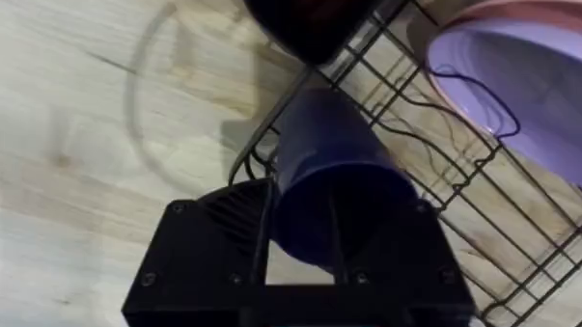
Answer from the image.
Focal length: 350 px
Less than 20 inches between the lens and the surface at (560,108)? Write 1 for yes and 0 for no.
1
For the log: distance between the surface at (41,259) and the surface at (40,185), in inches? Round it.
I'd say 3 inches.
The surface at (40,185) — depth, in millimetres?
Close to 273 millimetres.
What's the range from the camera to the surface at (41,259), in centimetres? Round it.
It's about 29 centimetres away.
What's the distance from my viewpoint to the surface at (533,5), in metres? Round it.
It's roughly 0.18 metres from the lens.
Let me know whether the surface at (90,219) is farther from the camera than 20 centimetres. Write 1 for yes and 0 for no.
1
